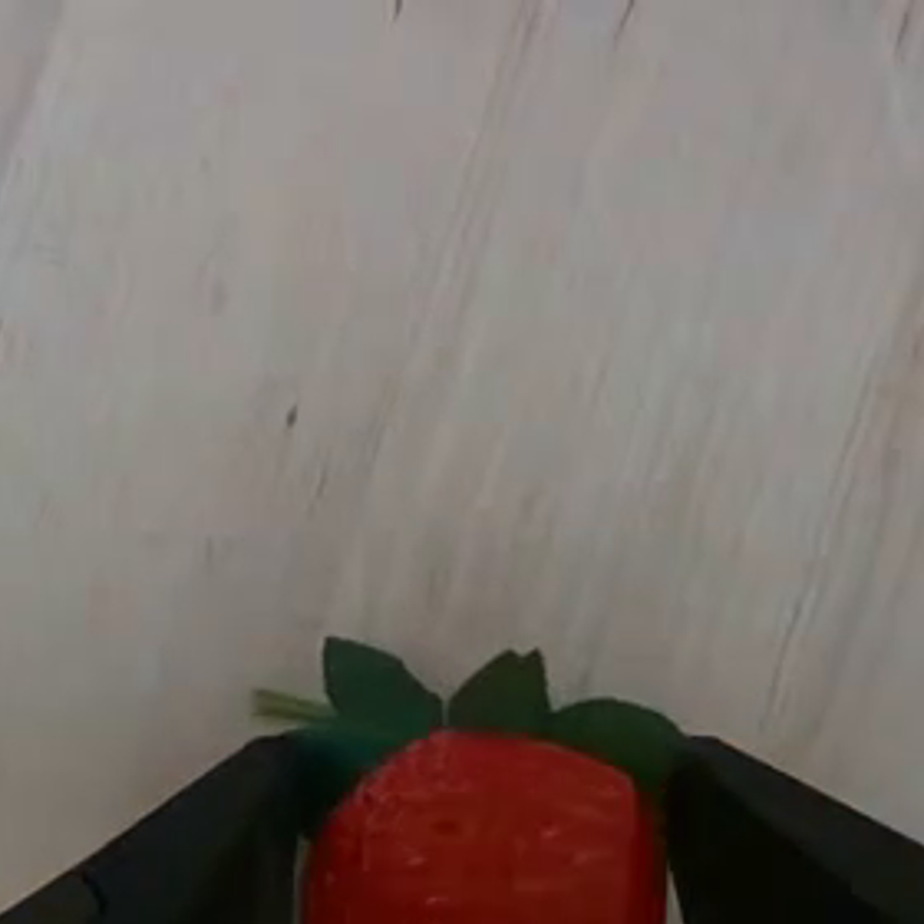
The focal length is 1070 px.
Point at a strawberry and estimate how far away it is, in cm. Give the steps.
Position in the image: (486, 862)
Opposite edges: (305, 887), (663, 919)
Size in pixels = √((663 - 305)² + (919 - 887)²) = 359 px
True size ≈ 3.0 cm
Depth = focal length × true size / size in pixels = 1070 × 3.0 / 359 = 8.9 cm
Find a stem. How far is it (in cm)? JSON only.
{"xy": [278, 707], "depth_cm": 10.5}
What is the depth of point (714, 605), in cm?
10.6
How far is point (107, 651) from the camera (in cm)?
10.5
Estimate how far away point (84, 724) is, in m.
0.104
